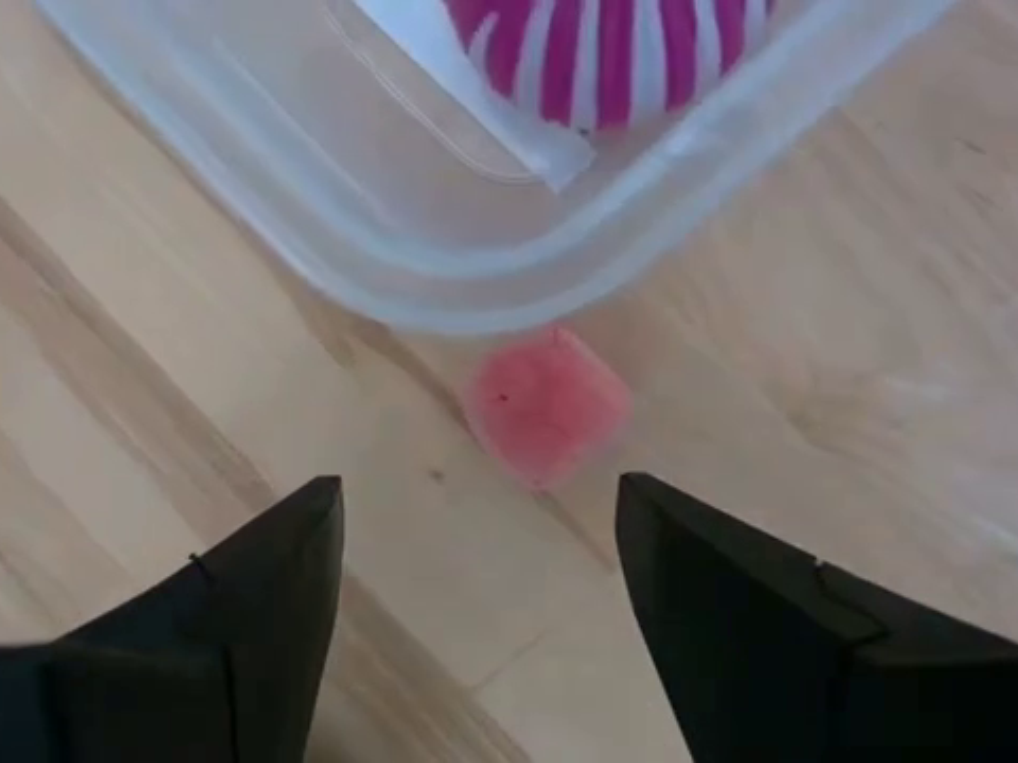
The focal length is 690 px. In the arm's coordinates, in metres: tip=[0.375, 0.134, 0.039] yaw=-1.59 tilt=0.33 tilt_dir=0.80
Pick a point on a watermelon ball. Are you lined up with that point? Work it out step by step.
Watermelon ball: pixel (548, 399)
Going straight down, the gripper lands at: (500, 459)
Gap right in the image ~ 0.009 m
Gap up in the image ~ 0.012 m
Image right, in the arm's axes = (cos(yaw), sin(yaw)) = (cos(-1.59), sin(-1.59)) = (-0.019, -1.000)
Image up, in the arm's axes = (-sin(yaw), cos(yaw)) = (1.000, -0.019)
Move = gap right * image right + gap up * image up = 0.009 * (-0.019, -1.000) + 0.012 * (1.000, -0.019) = (0.012, -0.009) m
Goal = tip + move = (0.375, 0.134) + (0.012, -0.009) = (0.387, 0.125) m
Length of the move = sqrt(0.012**2 + (-0.009)**2) = 0.015 m
Lined up (within 0.02 m)? 0.015 < 0.02, so yes
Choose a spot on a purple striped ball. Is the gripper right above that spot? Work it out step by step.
Purple striped ball: pixel (601, 62)
Going straight down, the gripper lands at: (500, 459)
Gap right in the image ~ 0.017 m
Gap up in the image ~ 0.070 m
Image right, in the arm's axes = (cos(yaw), sin(yaw)) = (cos(-1.59), sin(-1.59)) = (-0.019, -1.000)
Image up, in the arm's axes = (-sin(yaw), cos(yaw)) = (1.000, -0.019)
Move = gap right * image right + gap up * image up = 0.017 * (-0.019, -1.000) + 0.070 * (1.000, -0.019) = (0.070, -0.018) m
Goal = tip + move = (0.375, 0.134) + (0.070, -0.018) = (0.445, 0.116) m
Length of the move = sqrt(0.070**2 + (-0.018)**2) = 0.072 m
Lined up (within 0.02 m)? 0.072 >= 0.02, so no
